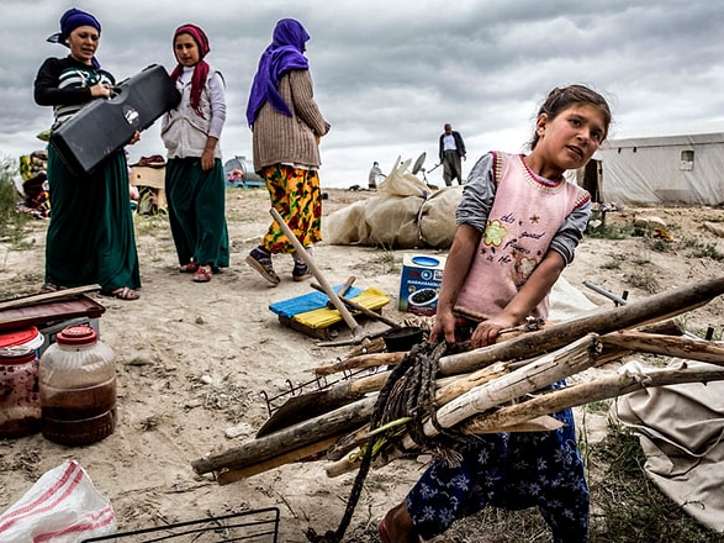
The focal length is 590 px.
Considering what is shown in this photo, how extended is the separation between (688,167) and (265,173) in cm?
1478

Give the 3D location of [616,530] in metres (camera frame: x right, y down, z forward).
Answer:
(0.92, 0.94, 2.11)

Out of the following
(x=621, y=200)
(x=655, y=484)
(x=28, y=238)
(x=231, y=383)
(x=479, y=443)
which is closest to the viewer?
(x=479, y=443)

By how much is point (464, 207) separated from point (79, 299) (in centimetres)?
239

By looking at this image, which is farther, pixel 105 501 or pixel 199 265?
pixel 199 265

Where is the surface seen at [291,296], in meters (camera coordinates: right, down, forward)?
(-0.57, 0.20, 4.80)

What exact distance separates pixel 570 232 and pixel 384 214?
5223mm

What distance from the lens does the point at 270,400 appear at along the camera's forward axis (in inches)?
113

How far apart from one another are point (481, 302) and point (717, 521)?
1.25 meters

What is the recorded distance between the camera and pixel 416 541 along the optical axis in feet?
5.96

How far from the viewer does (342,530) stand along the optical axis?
5.29 ft

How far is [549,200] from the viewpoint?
1.85 metres

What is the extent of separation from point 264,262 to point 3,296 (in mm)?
1984

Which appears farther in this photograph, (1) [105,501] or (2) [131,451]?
(2) [131,451]

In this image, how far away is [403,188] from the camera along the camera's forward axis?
705 centimetres

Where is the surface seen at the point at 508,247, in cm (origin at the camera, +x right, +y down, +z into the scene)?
(47, -8, 187)

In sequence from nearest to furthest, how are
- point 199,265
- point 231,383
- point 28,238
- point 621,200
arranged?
1. point 231,383
2. point 199,265
3. point 28,238
4. point 621,200

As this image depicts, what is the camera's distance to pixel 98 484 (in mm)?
2329

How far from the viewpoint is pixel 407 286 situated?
4.54m

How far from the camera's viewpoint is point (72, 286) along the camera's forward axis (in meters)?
4.46

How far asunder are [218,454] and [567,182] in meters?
1.44

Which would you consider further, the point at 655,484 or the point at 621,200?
the point at 621,200

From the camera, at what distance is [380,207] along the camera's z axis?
7.11 m
